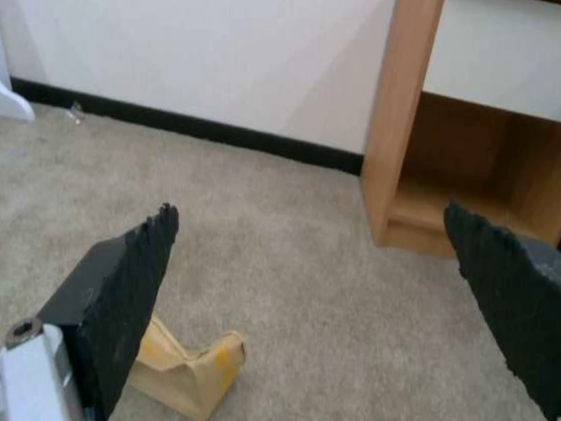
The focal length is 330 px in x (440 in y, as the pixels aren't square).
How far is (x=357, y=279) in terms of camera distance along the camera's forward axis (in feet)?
2.207

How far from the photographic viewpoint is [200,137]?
1.059m

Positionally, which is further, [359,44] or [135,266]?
[359,44]

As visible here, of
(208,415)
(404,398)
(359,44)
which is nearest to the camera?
(208,415)

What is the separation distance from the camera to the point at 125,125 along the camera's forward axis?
1043mm

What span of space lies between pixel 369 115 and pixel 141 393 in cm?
81.3

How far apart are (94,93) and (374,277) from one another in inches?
37.19

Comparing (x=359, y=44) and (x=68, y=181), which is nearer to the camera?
(x=68, y=181)

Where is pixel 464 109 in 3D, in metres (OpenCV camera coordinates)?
(0.520, -0.213, 0.918)

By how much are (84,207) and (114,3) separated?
499 millimetres

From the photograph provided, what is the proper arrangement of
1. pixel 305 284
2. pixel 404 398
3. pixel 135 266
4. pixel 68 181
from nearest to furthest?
1. pixel 135 266
2. pixel 404 398
3. pixel 305 284
4. pixel 68 181

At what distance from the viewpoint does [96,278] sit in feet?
0.256

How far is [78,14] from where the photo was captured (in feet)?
3.173

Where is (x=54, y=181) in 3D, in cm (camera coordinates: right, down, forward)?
(-51.6, -4.9, 75.6)

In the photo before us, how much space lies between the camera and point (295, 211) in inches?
32.72

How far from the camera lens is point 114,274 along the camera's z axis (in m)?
0.080

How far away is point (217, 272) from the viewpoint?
62.3 cm

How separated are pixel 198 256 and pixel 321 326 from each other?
0.260 m

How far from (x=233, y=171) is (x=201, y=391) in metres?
0.609

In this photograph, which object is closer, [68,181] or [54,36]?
[68,181]

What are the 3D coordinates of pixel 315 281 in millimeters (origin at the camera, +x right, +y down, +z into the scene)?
(69, 105, 650)

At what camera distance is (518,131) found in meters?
0.866
